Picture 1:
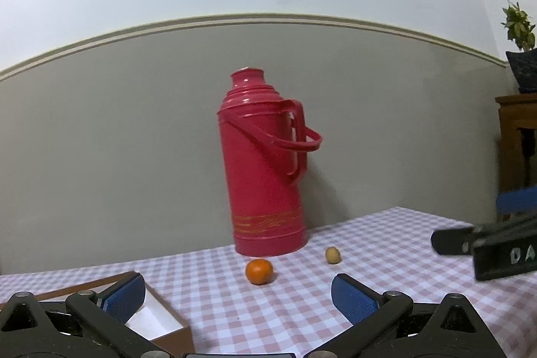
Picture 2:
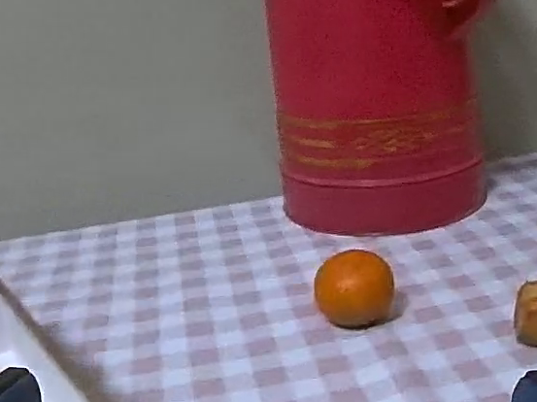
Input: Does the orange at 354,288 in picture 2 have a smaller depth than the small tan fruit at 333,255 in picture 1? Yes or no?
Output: Yes.
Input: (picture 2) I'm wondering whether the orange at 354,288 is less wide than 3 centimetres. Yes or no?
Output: No.
